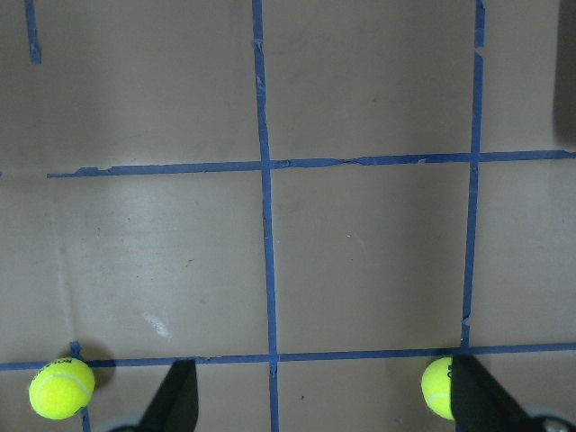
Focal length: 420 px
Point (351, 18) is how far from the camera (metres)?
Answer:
0.446 metres
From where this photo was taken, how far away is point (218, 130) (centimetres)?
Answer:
46.8 centimetres
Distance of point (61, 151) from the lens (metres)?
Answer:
0.472 metres
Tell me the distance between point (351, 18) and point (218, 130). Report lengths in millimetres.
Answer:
189 millimetres
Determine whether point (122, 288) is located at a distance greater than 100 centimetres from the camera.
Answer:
No
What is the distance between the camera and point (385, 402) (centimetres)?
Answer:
53.4 centimetres
